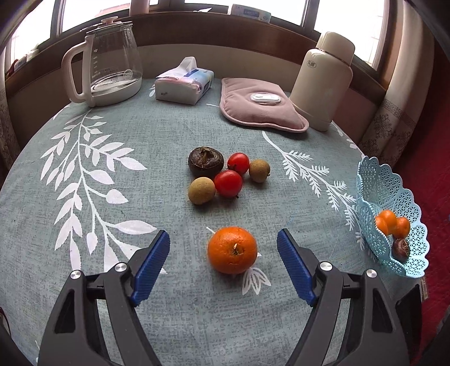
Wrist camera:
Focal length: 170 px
Measured across, the orange near [232, 248] comes to 4 cm.
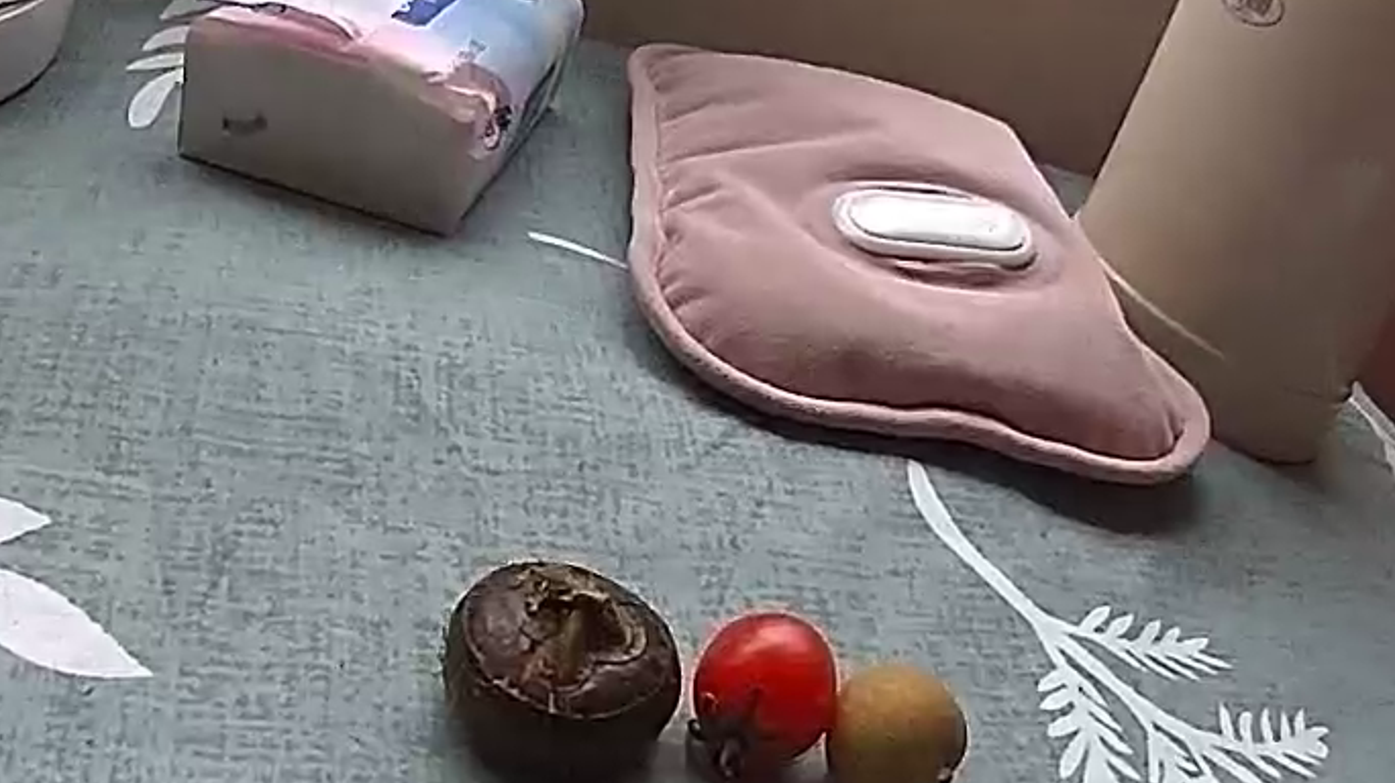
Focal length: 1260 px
Measured across, the dark brown fruit near [559, 665] comes to 4 cm.
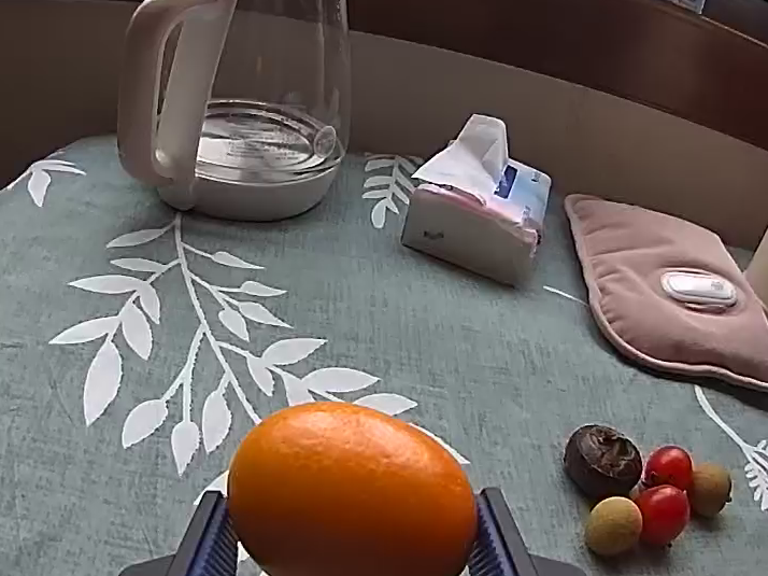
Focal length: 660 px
Measured across, the tissue pack near [480, 207] comes to 10 cm.
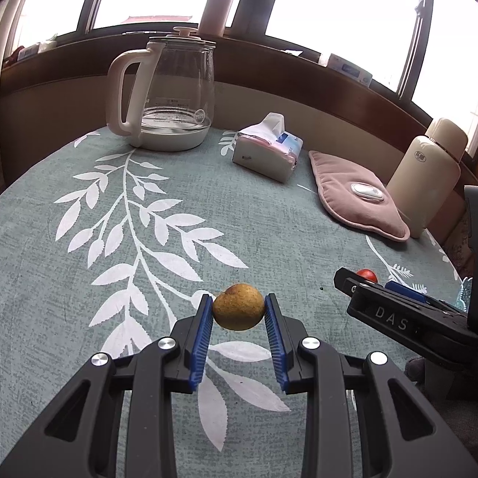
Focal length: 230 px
Measured across, the small yellow-brown fruit near [239, 307] comes to 3 cm.
